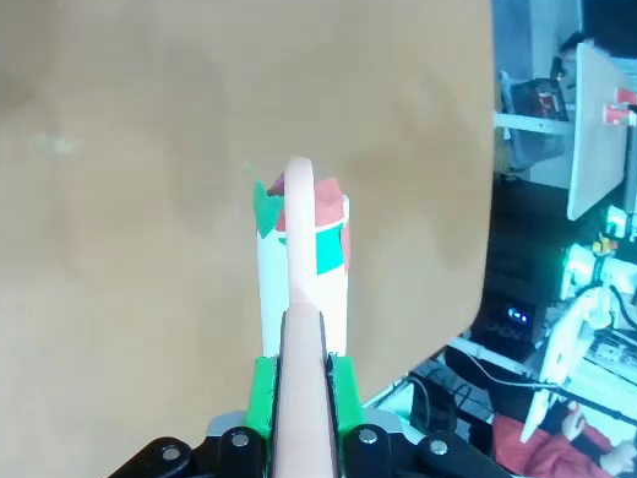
Judging from the image, how far is pixel column 478, row 56 from the table at column 93, row 148 in cm? No need to be exact. Return JSON.
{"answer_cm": 54}
The table at column 93, row 148 — depth in cm? No need to be exact. Return JSON.
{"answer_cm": 27}
Depth estimate for pixel column 364, row 308, please. Use cm. No need to be exact. Return JSON.
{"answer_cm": 51}
Who's farther from the camera here, pixel column 260, row 6 or pixel column 478, row 56? Return JSON.
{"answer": "pixel column 478, row 56"}
Distance of pixel column 477, row 27 relative to pixel column 311, row 291 in cm? No need to be exact. Return JSON.
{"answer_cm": 58}
